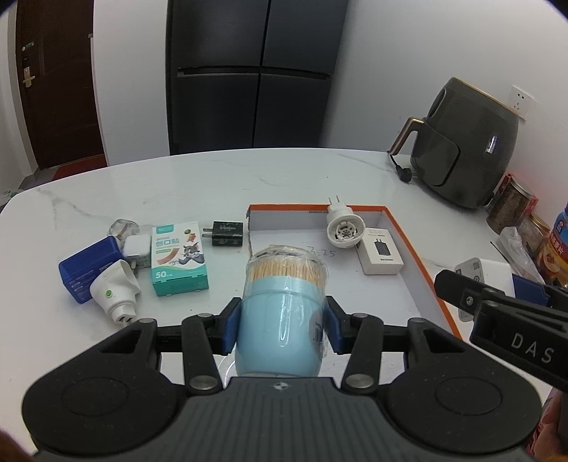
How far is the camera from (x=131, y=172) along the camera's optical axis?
0.488m

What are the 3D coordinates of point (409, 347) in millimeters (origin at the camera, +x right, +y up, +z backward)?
(45, -37, -82)

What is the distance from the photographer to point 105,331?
257mm

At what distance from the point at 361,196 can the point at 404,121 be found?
68.1 cm

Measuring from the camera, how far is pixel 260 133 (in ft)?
4.420

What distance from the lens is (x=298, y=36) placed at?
3.323 ft

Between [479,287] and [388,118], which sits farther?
[388,118]

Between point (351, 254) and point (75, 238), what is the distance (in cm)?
45.8

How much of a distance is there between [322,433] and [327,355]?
0.258m

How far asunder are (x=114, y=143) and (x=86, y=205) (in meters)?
0.905

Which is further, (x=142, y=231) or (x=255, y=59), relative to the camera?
(x=255, y=59)

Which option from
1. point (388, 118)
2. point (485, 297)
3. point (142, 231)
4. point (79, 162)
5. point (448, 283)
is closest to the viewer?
point (485, 297)

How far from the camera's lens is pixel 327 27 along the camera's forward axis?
100.6cm

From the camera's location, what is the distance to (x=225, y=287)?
1.088 feet

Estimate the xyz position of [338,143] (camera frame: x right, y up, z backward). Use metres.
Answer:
(0.306, 0.577, -1.427)

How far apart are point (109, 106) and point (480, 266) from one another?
1.381 meters

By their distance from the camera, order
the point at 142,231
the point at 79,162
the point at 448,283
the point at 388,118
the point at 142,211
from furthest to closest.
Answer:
the point at 79,162, the point at 388,118, the point at 142,211, the point at 142,231, the point at 448,283

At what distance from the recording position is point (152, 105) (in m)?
1.011

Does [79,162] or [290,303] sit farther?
[79,162]

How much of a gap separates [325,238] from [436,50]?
0.896 m

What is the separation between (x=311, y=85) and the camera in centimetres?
122.1

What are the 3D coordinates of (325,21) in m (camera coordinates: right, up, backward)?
(0.207, 1.121, -0.981)

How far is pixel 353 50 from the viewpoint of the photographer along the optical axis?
3.525 ft
